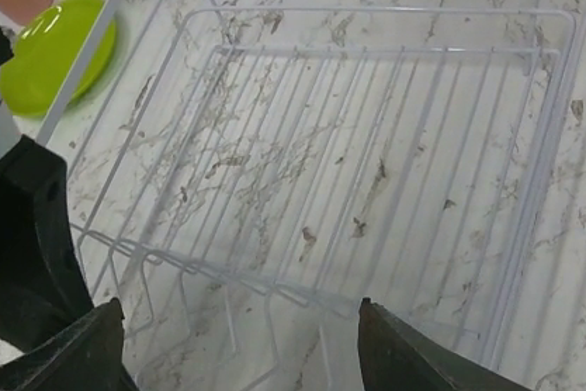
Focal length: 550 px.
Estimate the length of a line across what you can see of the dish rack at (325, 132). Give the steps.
Physical span ≈ 31.7 cm
Edges: (43, 126), (524, 252)
Span in pixels = √((524 − 43)² + (252 − 126)²) = 497 px
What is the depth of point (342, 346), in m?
0.348
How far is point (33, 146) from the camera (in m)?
0.177
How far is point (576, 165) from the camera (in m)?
0.333
